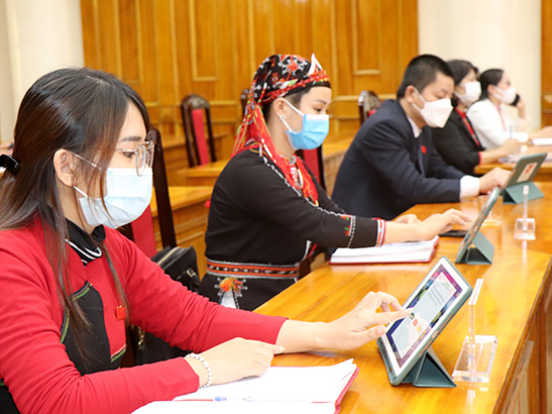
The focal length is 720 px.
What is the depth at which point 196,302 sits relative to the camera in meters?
1.43

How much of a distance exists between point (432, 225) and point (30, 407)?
1319 millimetres

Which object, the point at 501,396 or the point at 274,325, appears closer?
the point at 501,396

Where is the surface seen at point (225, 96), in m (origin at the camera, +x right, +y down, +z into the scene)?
(-0.50, -1.09, 7.17)

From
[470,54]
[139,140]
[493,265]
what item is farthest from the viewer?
[470,54]

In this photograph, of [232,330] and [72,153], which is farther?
[232,330]

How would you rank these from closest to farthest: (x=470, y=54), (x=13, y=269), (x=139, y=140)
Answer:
1. (x=13, y=269)
2. (x=139, y=140)
3. (x=470, y=54)

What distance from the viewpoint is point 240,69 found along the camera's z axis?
7.06 m

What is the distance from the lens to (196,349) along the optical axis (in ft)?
4.60

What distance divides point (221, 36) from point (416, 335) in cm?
622

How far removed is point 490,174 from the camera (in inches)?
114

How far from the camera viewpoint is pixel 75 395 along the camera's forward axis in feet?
3.31

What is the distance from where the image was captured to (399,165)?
287 cm

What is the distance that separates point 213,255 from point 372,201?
44.1 inches

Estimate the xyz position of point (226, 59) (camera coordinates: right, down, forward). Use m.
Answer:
(-0.49, -1.45, 7.10)

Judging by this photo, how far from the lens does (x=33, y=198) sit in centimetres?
117

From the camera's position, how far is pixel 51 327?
1042mm

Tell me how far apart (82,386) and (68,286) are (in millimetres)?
184

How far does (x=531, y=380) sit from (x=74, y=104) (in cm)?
125

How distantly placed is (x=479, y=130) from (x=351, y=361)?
139 inches

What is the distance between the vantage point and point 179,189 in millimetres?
3587

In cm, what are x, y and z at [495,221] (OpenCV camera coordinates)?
(74, 5, 244)
